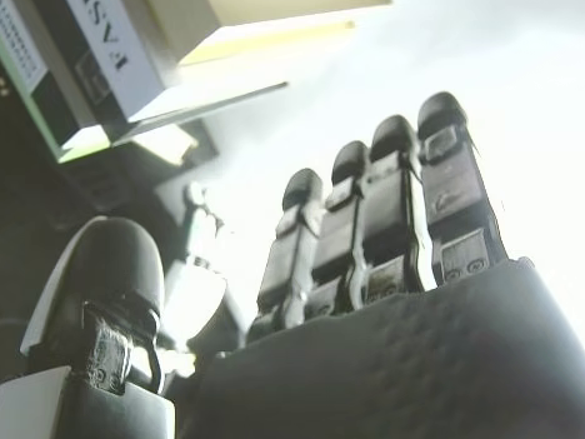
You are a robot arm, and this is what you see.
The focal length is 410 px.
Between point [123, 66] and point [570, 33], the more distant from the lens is point [570, 33].
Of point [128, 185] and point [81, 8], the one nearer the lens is point [81, 8].
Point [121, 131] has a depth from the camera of 210 mm.
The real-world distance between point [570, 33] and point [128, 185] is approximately 533 mm.
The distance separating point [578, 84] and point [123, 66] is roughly 325 mm.
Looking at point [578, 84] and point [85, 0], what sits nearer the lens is point [85, 0].
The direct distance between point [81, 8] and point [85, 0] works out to 4 mm.
